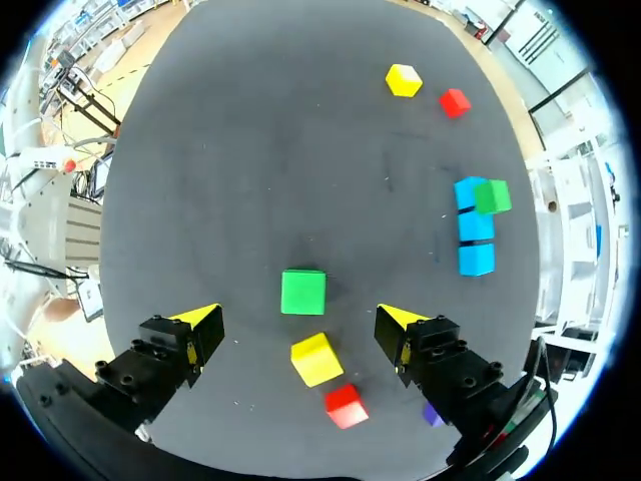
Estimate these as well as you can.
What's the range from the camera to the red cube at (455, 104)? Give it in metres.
Approx. 0.185 m.
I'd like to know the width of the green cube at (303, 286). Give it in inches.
Approx. 1.2 in.
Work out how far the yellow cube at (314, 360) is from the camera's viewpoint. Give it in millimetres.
Approx. 136 mm.
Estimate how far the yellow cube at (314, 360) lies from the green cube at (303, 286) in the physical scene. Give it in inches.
Approx. 2.3 in.
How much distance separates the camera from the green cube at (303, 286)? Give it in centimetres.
Approx. 14.3 cm.
